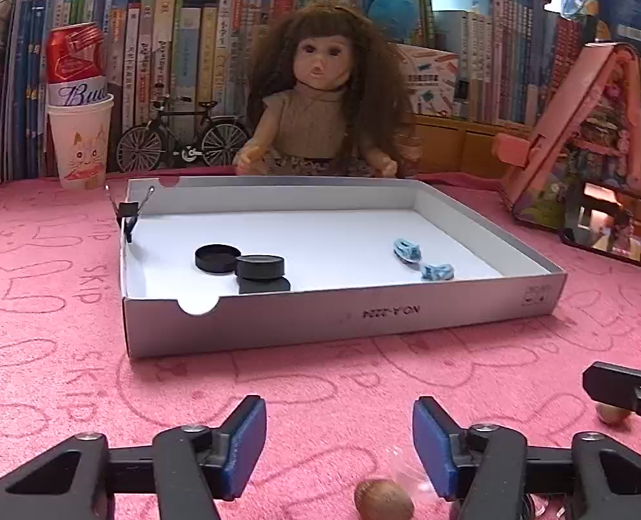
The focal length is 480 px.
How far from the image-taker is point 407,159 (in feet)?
1.975

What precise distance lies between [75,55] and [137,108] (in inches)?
5.60

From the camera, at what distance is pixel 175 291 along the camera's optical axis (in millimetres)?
299

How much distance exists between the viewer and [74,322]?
25.8cm

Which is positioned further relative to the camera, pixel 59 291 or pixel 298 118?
pixel 298 118

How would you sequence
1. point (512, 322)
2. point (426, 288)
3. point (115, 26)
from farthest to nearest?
point (115, 26)
point (512, 322)
point (426, 288)

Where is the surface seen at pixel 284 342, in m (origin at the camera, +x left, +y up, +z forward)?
(0.020, -0.045, 0.259)

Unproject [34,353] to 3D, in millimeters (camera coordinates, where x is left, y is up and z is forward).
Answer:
(156, -48, 225)

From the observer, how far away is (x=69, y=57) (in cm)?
41.4

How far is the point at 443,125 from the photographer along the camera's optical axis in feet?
2.165

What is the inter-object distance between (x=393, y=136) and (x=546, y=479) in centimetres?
50.9

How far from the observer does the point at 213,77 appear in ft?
1.907

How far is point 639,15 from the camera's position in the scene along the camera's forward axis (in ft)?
2.168

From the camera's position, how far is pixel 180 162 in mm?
575

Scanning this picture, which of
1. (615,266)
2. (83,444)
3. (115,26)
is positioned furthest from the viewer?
(115,26)

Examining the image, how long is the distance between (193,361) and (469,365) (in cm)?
15.6

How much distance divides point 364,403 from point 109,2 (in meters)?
0.536

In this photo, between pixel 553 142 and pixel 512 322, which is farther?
pixel 553 142

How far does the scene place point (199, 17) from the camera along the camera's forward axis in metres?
0.547

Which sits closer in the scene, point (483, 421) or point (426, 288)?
point (483, 421)

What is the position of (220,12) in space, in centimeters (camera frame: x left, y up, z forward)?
(12.9, 31.7, 54.9)

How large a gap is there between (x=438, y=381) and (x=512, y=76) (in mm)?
631

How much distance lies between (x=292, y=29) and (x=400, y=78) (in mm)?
135
